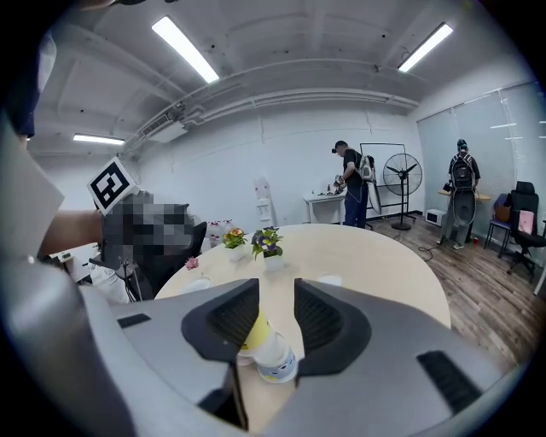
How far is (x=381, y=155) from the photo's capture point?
6.863 feet

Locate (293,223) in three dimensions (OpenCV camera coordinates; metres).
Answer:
(0.378, 0.139, 2.809)

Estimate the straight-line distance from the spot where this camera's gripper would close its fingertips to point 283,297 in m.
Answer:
0.267

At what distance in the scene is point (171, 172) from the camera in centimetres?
282.9

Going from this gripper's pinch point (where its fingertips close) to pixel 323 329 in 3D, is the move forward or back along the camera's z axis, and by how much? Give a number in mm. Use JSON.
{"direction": "back", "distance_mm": 36}

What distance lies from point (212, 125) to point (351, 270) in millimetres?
3663

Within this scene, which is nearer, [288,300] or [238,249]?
[288,300]

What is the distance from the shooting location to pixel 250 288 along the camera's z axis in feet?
0.316

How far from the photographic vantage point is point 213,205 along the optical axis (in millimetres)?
2871

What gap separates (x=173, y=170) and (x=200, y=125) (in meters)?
1.371

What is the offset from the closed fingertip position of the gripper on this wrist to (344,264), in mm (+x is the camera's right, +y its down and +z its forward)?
(237, 108, 290)

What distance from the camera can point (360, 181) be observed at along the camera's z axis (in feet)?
4.977

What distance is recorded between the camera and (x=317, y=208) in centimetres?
268.0

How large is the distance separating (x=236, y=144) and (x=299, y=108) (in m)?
1.584

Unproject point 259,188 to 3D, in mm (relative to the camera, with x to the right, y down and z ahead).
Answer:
(-345, -587, 2594)

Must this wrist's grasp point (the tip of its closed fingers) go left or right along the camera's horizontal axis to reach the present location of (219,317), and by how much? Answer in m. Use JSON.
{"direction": "left", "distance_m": 0.028}

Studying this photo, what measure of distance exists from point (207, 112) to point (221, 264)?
3000mm

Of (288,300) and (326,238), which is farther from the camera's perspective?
(326,238)

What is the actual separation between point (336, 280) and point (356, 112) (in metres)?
3.579

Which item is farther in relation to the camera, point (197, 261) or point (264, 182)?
point (264, 182)

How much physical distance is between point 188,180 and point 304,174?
9.227ft

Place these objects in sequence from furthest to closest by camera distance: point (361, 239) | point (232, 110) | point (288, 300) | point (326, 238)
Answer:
point (232, 110) > point (326, 238) > point (361, 239) > point (288, 300)

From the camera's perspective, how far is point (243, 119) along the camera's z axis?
244.7cm

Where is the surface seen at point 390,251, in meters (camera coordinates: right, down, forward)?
(0.427, 0.130, 0.385)

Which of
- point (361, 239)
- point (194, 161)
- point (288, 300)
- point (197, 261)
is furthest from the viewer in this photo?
point (194, 161)

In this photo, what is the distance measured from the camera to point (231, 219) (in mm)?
2896

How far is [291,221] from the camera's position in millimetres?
2807
